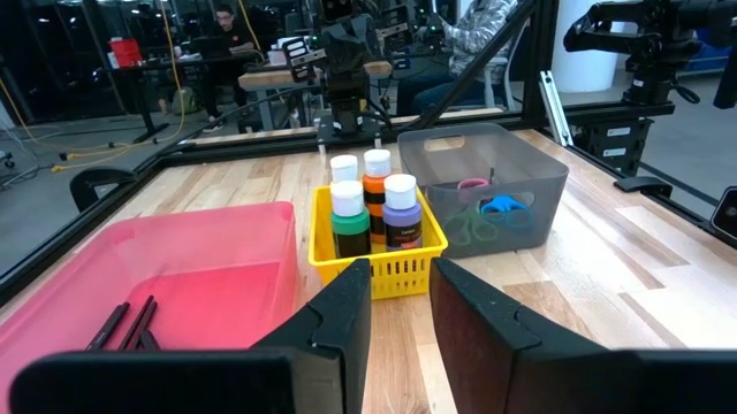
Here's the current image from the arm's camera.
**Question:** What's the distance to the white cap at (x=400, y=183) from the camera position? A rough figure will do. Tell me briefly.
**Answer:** About 0.31 metres from the camera.

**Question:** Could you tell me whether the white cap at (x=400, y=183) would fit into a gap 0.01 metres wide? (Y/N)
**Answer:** N

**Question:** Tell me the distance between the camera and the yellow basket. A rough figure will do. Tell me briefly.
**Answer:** 0.31 metres.

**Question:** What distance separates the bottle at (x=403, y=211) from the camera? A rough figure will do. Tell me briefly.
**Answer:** 0.31 metres from the camera.

